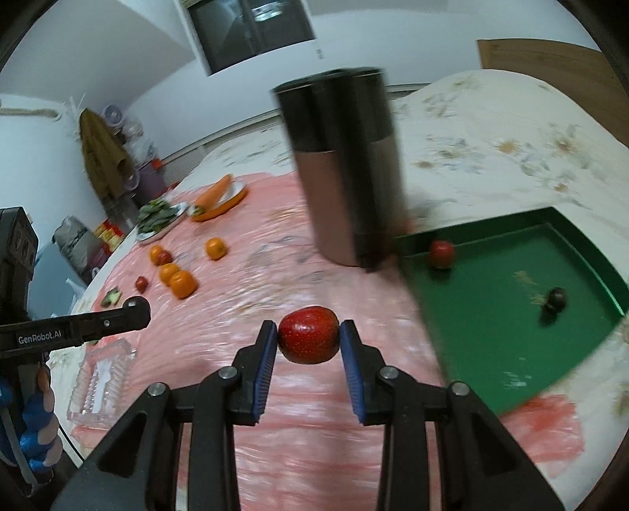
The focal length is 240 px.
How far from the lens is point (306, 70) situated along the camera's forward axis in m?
1.434

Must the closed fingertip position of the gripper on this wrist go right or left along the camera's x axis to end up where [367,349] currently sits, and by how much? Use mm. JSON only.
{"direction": "right", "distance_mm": 23}

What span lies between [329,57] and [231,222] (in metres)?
1.754

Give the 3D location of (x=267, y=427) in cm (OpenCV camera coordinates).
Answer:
(-3.3, 13.2, 16.1)

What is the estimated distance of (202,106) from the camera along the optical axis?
63.39 inches

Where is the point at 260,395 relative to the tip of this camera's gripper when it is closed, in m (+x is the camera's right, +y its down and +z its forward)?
(-0.018, 0.009, -0.056)

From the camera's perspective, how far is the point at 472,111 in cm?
52.4

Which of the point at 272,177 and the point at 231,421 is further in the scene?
the point at 272,177

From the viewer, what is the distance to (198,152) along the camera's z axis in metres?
1.911

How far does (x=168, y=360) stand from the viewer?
0.802ft

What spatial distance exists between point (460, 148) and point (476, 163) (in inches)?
3.84

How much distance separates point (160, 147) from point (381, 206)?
8.072ft

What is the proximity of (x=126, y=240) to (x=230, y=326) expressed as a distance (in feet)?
2.366

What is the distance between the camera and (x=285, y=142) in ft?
2.969

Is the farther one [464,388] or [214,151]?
[214,151]

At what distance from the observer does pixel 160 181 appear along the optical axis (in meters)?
1.976

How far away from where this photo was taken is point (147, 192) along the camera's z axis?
71.90 inches

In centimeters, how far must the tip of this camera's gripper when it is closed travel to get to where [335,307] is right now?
12.6

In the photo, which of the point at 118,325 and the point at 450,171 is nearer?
the point at 118,325

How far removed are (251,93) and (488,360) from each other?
213.3cm

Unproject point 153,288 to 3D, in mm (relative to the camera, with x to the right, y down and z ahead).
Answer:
(-291, 46, 387)

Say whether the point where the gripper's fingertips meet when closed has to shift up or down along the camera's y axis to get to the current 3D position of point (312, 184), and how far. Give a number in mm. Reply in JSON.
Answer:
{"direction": "up", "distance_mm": 126}

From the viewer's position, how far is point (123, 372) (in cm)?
24.4

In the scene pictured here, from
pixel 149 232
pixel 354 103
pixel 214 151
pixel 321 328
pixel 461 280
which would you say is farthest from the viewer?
pixel 214 151

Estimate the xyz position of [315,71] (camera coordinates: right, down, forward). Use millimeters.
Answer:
(59, -1487, 1439)

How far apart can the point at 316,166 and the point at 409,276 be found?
150mm

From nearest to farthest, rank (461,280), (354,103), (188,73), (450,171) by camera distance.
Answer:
1. (354,103)
2. (461,280)
3. (450,171)
4. (188,73)
